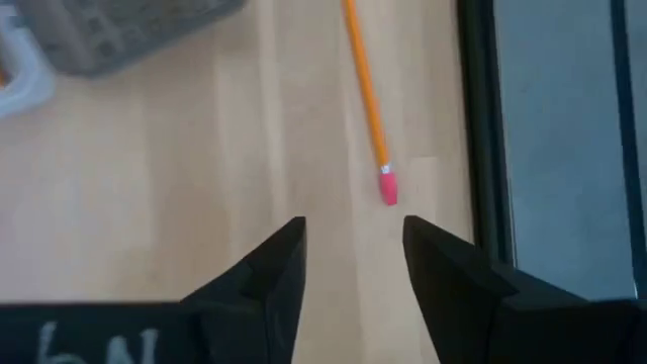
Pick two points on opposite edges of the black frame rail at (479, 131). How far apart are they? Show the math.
Real size ~ 2.6 cm
Endpoints: (467, 133), (502, 130)
Size in the image = sqrt((502 - 467)**2 + (133 - 130)**2) = 35 px
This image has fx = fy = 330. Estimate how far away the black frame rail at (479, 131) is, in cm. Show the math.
Depth = focal length * real size / size in the image = 330 * 2.6 / 35 = 24.5 cm
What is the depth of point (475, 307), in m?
0.066
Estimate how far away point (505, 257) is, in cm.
24.7
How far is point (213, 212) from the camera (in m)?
0.230
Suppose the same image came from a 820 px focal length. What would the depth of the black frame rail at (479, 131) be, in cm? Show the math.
Depth = focal length * real size / size in the image = 820 * 2.6 / 35 = 60.9 cm
